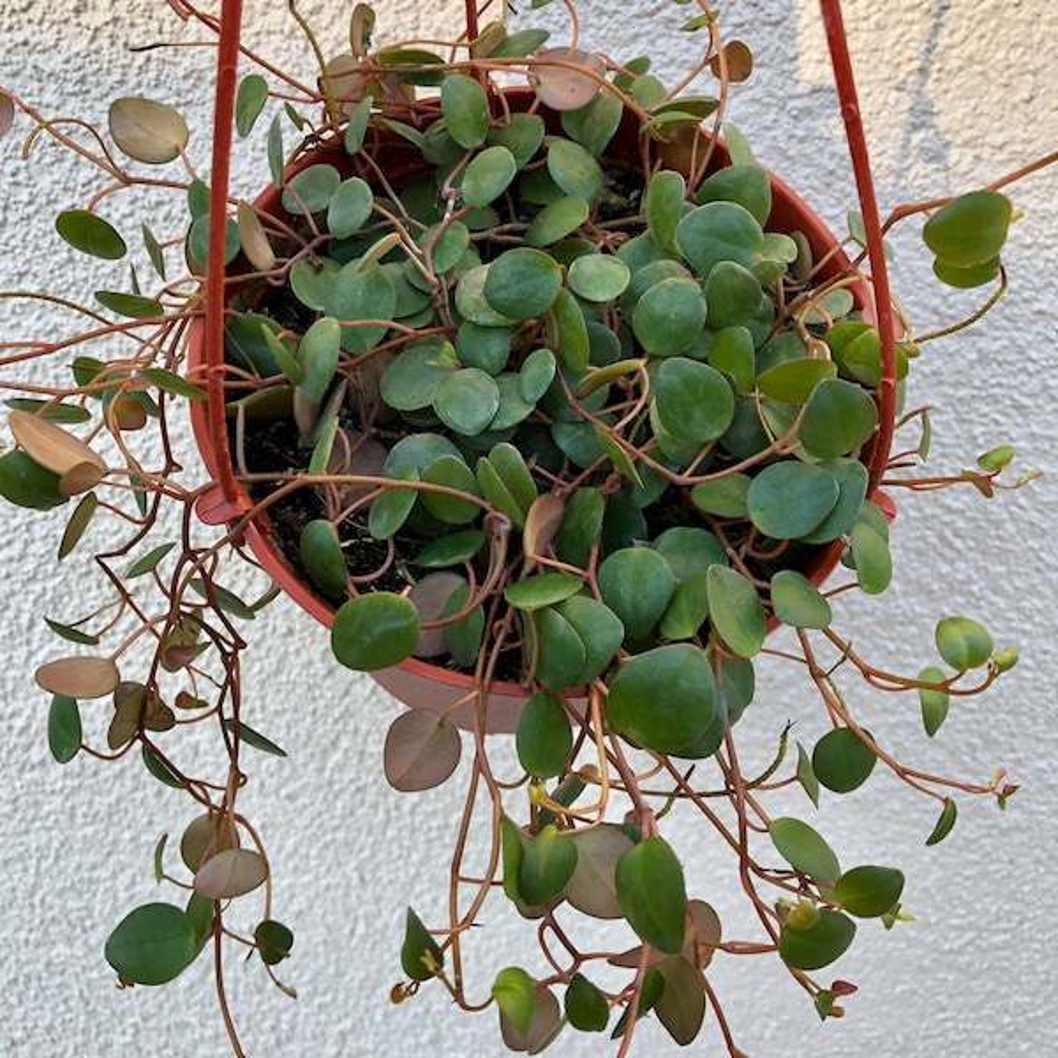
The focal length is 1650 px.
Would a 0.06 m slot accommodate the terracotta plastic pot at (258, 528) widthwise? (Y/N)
N
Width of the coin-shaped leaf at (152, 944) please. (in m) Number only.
0.017
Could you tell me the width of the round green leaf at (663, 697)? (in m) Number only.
0.019
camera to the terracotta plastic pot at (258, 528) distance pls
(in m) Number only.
0.315
